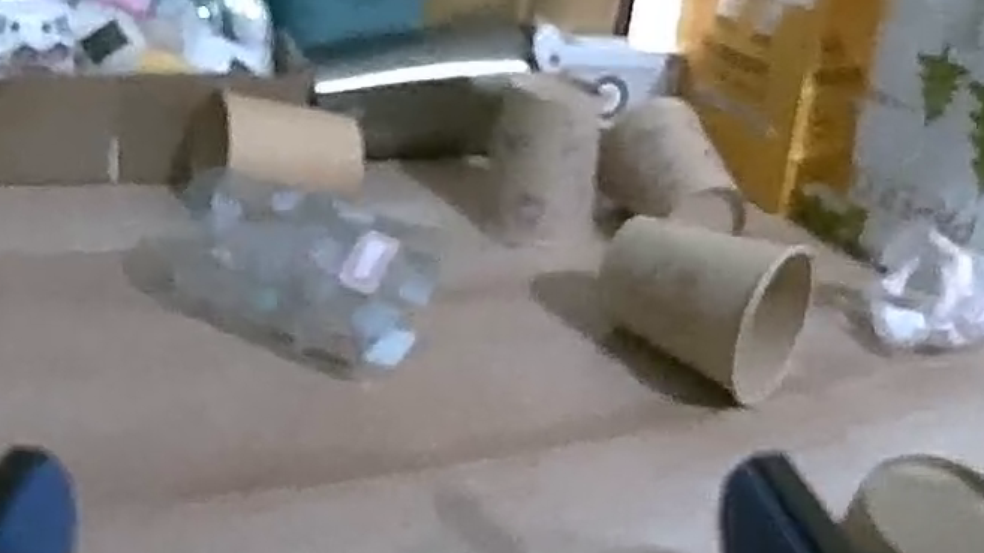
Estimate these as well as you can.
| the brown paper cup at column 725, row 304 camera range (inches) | 14.0 |
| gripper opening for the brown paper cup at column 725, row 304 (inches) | 2.3 |
